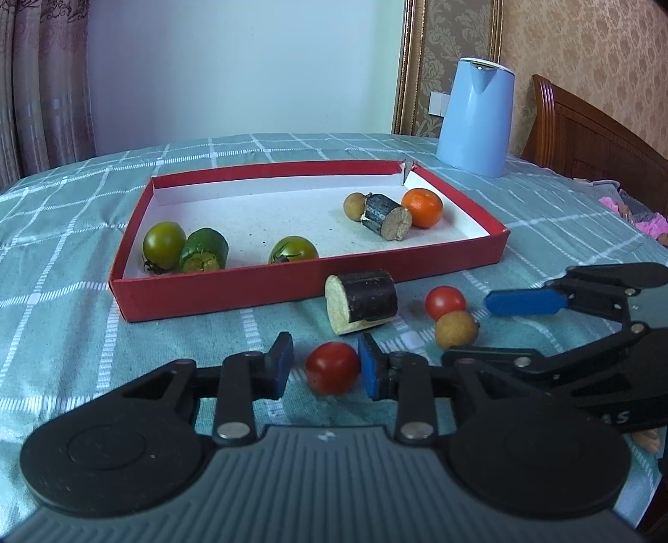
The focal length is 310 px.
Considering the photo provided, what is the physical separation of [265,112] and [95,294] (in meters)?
1.05

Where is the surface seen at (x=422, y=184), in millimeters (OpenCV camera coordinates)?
(111, -108, 371)

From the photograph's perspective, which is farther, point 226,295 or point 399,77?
point 399,77

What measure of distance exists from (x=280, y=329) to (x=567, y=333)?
0.21m

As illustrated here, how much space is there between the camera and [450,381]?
0.296 feet

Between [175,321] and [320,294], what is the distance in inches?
3.77

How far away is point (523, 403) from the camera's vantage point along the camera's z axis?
0.06 metres

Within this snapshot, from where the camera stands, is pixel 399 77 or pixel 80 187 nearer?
pixel 80 187

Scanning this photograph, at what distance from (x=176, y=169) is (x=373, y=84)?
2.967 ft

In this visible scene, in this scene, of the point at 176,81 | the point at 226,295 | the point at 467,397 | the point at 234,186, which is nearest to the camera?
the point at 467,397

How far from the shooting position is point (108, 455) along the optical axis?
42 millimetres

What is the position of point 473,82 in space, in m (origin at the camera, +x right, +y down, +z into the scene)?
(0.264, -0.351, 0.465)

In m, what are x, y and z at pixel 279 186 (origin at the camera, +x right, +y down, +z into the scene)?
(-0.061, -0.096, 0.340)

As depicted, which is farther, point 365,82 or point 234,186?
point 365,82

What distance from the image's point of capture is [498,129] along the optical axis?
499 millimetres

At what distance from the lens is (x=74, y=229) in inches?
9.67

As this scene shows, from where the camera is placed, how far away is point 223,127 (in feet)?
3.41

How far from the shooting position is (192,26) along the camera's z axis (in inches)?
30.64

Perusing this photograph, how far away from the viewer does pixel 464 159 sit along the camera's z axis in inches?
21.36

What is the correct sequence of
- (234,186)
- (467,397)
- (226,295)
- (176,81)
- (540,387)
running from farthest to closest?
(176,81)
(234,186)
(226,295)
(540,387)
(467,397)

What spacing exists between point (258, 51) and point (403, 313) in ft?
3.64

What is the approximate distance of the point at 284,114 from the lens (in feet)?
3.44

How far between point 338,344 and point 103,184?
419 mm
